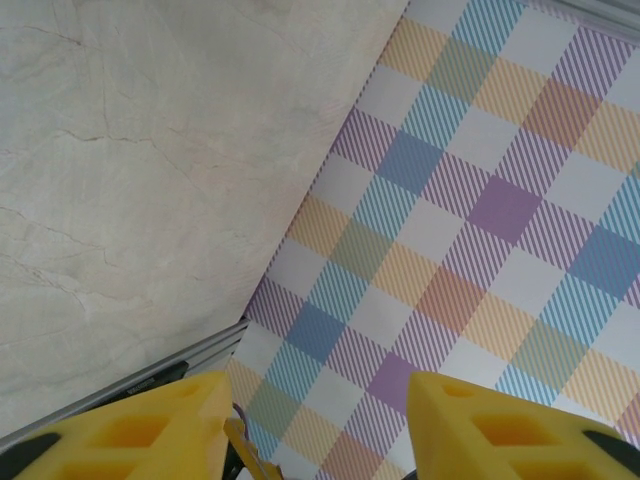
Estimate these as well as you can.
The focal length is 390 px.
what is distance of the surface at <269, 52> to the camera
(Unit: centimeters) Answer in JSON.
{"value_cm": 34.4}

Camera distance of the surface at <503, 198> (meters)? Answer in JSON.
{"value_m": 0.655}

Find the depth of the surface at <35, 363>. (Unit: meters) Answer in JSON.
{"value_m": 0.283}

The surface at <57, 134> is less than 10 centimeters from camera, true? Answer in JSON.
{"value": false}

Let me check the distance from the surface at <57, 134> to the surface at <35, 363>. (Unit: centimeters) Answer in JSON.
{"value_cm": 17.7}

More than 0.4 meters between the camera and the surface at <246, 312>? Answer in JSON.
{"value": true}

